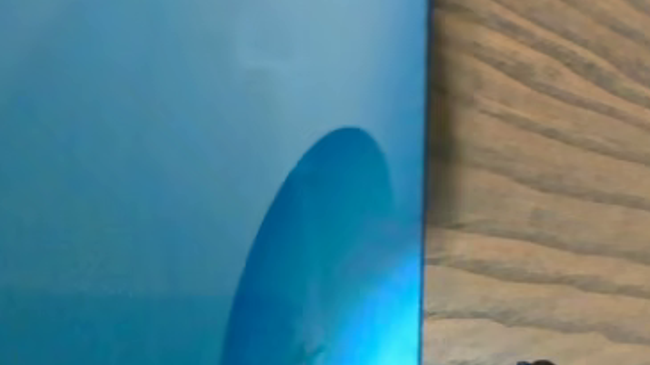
### Find the depth of the spot at (139, 276). Give it in centimeters. No need to be exact.
around 8 centimetres

### does the spot at (266, 360) exceed 7 centimetres in distance from the camera
yes

### What's the straight distance from the spot at (385, 266) over to the spot at (335, 278) (centimeters)? No need to be exact.
around 1 centimetre

### Tell me how far into the scene the spot at (195, 235) sits, measured from the camera. Give it in centimeters. No need to be exact.
around 8 centimetres

